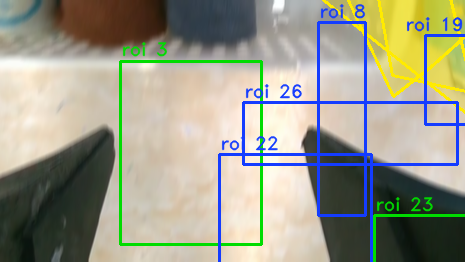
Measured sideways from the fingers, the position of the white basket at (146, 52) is 0.040 m left.
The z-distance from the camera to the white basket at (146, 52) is 0.203 m.
